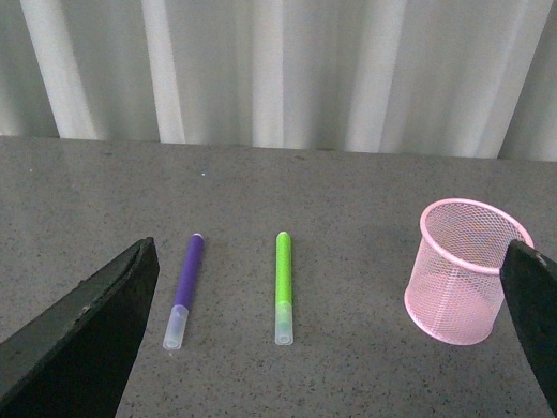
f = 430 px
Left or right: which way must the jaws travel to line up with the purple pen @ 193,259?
Left

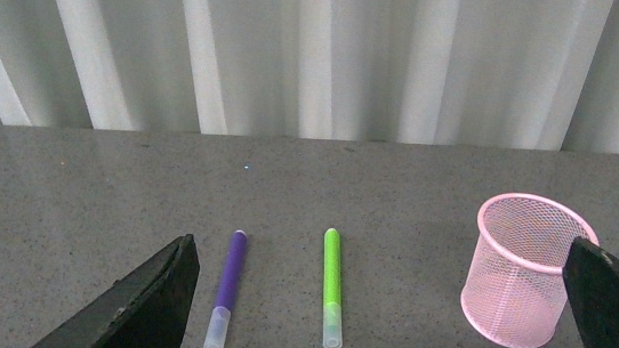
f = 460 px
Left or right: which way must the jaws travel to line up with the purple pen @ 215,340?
Left

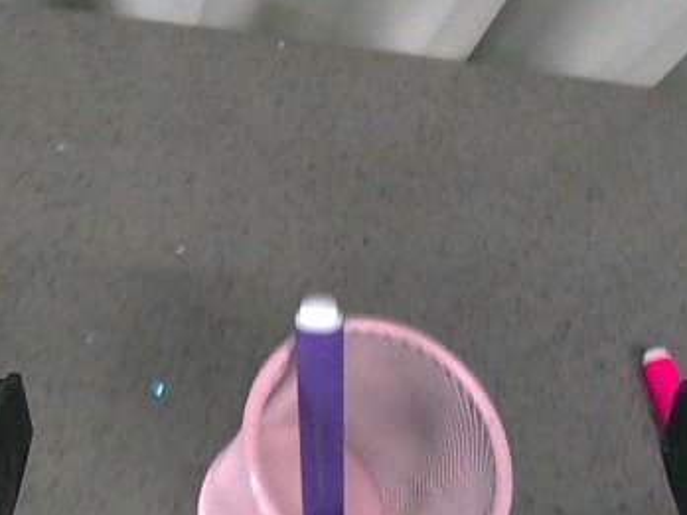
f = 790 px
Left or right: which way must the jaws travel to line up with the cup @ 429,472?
Right

